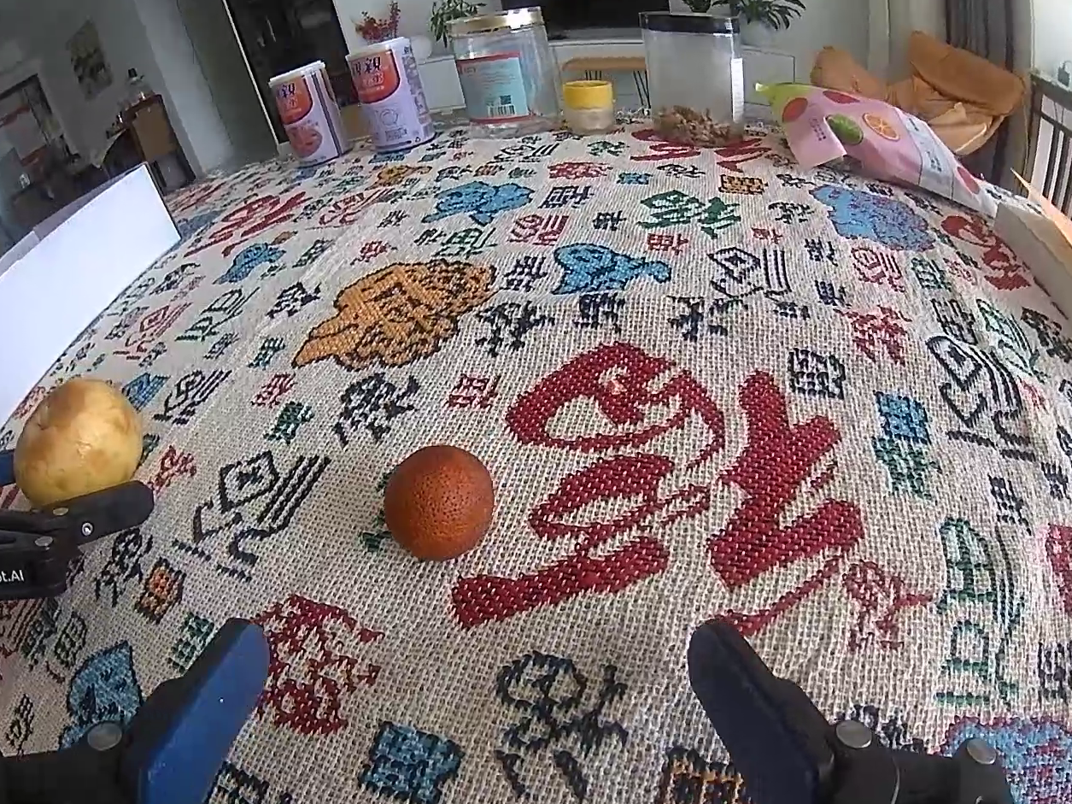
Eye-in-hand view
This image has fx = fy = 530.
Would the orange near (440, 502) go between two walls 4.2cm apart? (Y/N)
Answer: Y.
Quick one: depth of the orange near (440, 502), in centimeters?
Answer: 13.7cm.
